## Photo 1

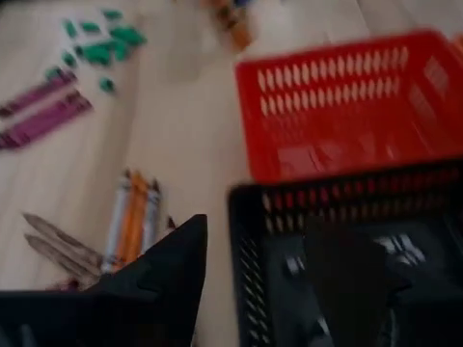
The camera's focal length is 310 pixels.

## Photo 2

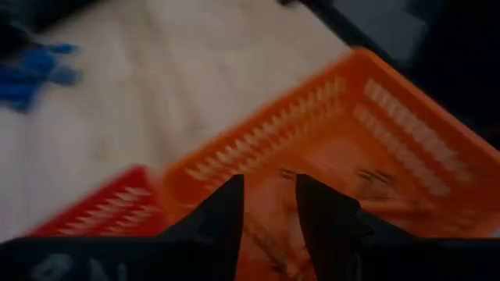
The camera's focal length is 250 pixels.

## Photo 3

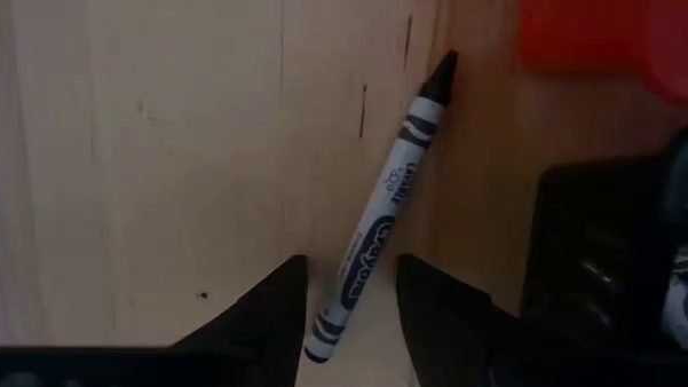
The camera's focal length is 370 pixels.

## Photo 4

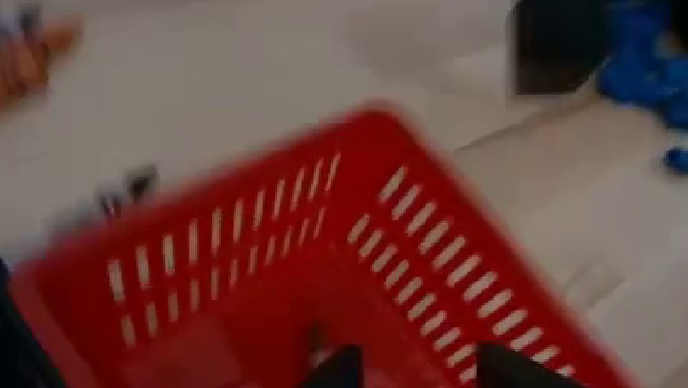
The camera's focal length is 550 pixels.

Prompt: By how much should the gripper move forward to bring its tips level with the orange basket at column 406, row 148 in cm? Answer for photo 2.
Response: 5.1 centimetres

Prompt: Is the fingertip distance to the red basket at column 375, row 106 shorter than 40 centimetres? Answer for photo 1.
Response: yes

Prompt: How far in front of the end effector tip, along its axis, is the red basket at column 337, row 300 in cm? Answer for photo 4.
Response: 8.1 centimetres

